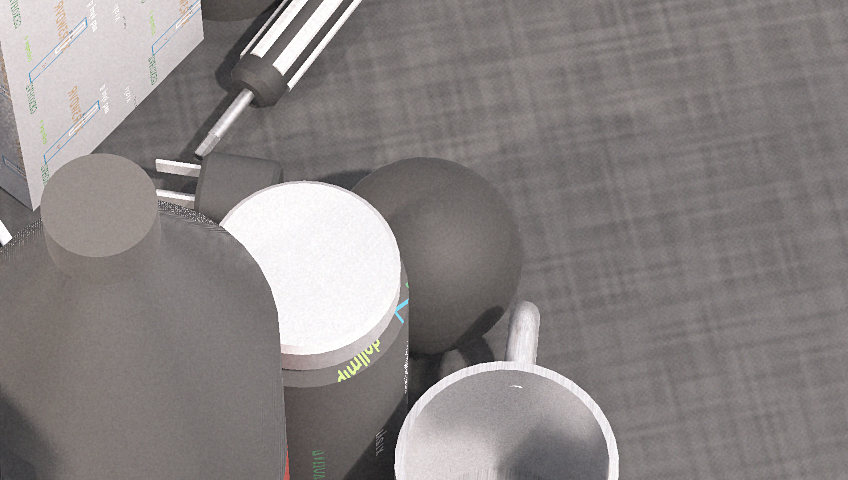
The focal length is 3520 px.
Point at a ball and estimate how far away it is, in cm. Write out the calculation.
Position in the image: (448, 248)
Edge pixels: (416, 157), (480, 336)
Apparent size = sqrt((480 - 416)^2 + (336 - 157)^2) = 190 px
True size ≈ 6.4 cm
Depth = focal length * true size / apparent size = 3520 * 6.4 / 190 = 118.6 cm
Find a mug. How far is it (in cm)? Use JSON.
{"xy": [507, 421], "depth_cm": 116.5}
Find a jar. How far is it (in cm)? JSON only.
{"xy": [333, 325], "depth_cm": 107.0}
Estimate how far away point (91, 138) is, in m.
1.251
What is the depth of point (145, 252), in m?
0.901
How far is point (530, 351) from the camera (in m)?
1.144
